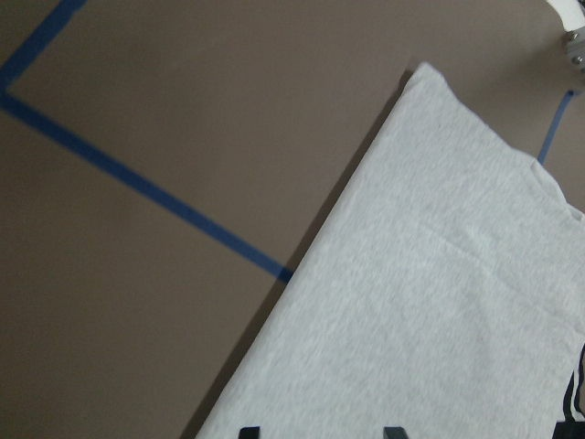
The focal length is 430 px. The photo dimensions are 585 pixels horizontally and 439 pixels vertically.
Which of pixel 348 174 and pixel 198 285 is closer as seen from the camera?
pixel 198 285

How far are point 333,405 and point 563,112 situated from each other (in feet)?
1.283

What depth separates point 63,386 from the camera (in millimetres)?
240

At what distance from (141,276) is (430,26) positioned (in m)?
0.322

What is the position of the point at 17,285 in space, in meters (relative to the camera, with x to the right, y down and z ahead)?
(-0.151, 0.035, 0.233)

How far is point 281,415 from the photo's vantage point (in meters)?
0.297

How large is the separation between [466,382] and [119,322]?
295 millimetres

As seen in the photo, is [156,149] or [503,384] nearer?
[156,149]

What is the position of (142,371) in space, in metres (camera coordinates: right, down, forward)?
(-0.092, 0.091, 0.259)

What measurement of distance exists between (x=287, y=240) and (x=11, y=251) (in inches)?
6.59

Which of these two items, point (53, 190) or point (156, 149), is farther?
point (156, 149)

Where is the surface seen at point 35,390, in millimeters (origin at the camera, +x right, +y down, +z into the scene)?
(-143, 94, 234)

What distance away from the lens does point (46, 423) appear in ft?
0.773

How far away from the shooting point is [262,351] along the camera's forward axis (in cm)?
29.3

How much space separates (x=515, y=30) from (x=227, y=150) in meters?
0.336

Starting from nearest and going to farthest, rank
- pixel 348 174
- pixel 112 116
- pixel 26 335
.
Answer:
pixel 26 335 → pixel 112 116 → pixel 348 174

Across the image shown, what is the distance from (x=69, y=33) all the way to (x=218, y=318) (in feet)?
0.645

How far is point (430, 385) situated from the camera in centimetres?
35.7

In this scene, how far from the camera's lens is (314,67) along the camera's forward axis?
32.4 centimetres

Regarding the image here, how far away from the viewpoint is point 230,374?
0.283 metres

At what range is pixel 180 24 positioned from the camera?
280mm

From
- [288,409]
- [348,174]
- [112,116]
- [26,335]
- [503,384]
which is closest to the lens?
[26,335]

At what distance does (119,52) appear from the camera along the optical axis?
263 mm
